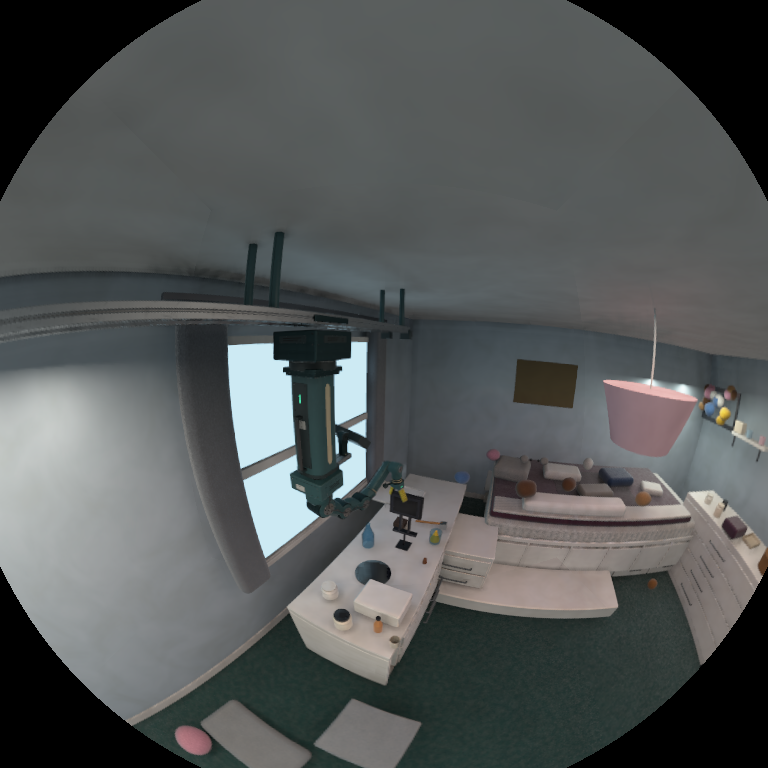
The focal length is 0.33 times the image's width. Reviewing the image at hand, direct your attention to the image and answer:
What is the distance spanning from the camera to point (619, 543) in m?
1.402

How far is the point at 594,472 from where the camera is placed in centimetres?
248.5

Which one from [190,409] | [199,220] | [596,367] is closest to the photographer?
[199,220]

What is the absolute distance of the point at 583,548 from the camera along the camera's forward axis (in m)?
1.610

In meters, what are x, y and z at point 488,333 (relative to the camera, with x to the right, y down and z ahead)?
(1.429, -0.691, 3.260)

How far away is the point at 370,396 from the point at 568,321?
2.216 m

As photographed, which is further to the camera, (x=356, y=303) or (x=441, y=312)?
(x=441, y=312)

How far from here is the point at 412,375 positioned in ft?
12.584

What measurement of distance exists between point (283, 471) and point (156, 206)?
5.118ft

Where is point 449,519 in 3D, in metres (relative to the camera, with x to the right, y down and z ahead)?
(0.612, 1.265, 2.111)

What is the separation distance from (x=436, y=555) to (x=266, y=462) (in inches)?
56.65

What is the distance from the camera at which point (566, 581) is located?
152.6cm

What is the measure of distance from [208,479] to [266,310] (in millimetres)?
849

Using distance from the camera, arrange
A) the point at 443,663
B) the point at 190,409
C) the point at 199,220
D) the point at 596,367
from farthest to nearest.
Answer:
1. the point at 596,367
2. the point at 443,663
3. the point at 190,409
4. the point at 199,220

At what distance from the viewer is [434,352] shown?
143.20 inches

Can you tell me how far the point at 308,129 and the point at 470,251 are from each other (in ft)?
2.273

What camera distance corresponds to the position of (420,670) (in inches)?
41.95

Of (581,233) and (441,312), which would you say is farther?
(441,312)

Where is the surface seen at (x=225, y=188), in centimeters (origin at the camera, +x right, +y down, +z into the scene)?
(-33.2, -40.9, 35.1)

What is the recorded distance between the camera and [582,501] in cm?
178.4

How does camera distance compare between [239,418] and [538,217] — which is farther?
[239,418]

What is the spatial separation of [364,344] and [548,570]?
300.0 cm

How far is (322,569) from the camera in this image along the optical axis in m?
2.087
